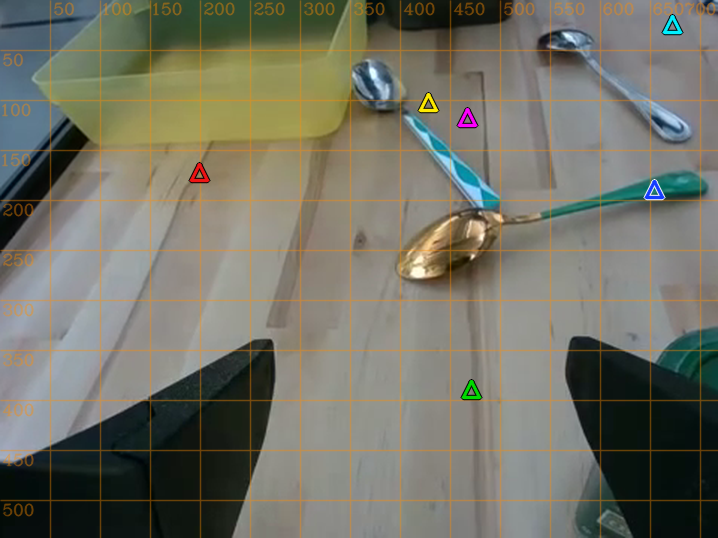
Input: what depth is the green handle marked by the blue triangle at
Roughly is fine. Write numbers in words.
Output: Twenty-nine centimetres.
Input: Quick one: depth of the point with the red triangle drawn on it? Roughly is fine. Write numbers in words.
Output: Thirty-nine centimetres.
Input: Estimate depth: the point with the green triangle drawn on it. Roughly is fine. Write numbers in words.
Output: Twenty-four centimetres.
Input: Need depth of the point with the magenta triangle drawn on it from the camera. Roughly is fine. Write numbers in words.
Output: Thirty-eight centimetres.
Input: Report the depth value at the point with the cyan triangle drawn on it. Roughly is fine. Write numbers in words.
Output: Forty-two centimetres.
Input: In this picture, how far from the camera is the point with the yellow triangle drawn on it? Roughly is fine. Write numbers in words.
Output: Forty centimetres.
